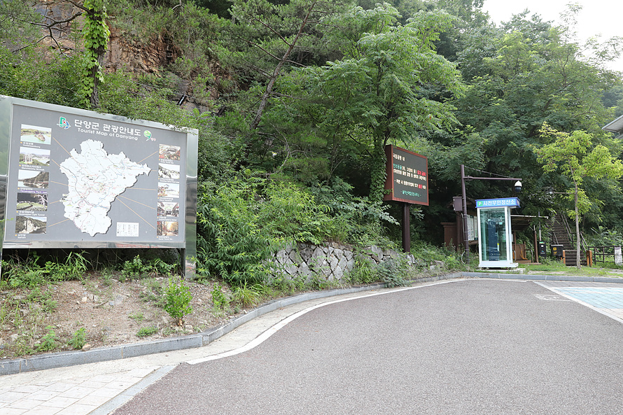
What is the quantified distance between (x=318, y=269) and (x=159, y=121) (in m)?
5.60

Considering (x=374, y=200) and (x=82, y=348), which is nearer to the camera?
(x=82, y=348)

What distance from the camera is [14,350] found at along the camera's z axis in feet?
15.0

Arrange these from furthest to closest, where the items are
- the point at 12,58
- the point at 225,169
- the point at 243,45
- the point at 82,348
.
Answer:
the point at 243,45 > the point at 225,169 > the point at 12,58 > the point at 82,348

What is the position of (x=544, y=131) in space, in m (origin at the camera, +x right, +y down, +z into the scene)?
(12.21, -3.97, 20.67)

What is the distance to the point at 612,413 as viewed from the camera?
3.41 meters

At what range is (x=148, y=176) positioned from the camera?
754 cm

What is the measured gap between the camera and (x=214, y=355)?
5089 mm

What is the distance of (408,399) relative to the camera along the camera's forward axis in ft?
12.2

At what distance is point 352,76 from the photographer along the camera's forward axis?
44.4ft

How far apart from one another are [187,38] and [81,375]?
1546 centimetres

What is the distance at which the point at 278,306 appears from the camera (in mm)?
8485

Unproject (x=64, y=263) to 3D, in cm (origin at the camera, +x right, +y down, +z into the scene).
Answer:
(-433, 98, 688)

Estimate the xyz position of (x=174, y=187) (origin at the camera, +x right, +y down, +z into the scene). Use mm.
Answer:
(-2716, -389, 7807)

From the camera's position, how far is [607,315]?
7903 millimetres

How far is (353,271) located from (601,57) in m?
22.1

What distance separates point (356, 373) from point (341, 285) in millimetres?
6990

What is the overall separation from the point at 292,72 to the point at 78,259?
33.7ft

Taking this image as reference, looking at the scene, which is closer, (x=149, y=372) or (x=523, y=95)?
(x=149, y=372)

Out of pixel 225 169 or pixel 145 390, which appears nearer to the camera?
pixel 145 390

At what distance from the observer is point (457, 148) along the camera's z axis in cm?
2292

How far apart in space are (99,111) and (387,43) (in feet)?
31.8

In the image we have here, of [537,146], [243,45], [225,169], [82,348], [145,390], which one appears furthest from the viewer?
[537,146]
